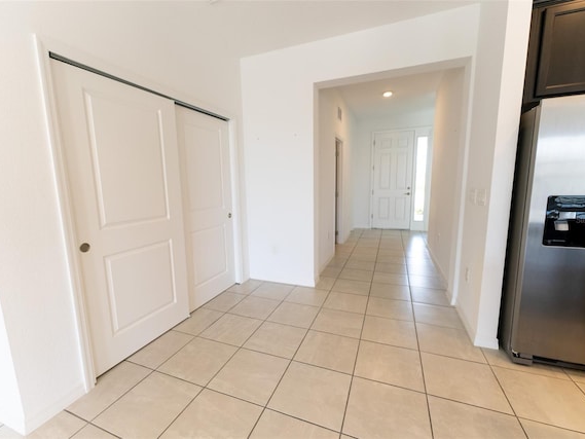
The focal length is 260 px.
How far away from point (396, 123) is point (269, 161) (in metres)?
4.33

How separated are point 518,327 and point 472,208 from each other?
0.95 m

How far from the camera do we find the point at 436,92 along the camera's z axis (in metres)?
4.32

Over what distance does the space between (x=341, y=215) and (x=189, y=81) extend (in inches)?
141

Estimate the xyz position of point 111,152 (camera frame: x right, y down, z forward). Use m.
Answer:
(-1.19, -0.44, 1.65)

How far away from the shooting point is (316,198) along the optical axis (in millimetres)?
3015

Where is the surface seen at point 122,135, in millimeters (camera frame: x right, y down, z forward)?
(-1160, -577, 1714)

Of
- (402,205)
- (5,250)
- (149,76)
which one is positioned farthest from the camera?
(402,205)

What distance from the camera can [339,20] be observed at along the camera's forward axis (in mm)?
2249

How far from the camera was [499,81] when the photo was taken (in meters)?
1.73

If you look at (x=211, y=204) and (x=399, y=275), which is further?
(x=399, y=275)

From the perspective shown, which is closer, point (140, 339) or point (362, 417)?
point (362, 417)

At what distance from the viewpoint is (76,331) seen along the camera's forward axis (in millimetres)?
1472

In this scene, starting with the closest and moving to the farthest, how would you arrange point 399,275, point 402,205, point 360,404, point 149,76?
point 360,404
point 149,76
point 399,275
point 402,205

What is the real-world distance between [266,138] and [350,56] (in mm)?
1163

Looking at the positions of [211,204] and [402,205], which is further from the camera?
[402,205]

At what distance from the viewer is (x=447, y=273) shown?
9.86 feet

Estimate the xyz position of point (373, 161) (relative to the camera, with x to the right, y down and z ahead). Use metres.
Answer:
(1.96, -1.40, 6.32)

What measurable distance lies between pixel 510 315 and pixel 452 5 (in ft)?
7.94

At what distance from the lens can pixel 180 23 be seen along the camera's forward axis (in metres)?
2.05

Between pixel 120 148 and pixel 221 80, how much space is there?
142cm

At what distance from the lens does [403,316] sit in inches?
94.7

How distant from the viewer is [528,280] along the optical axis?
1651 mm
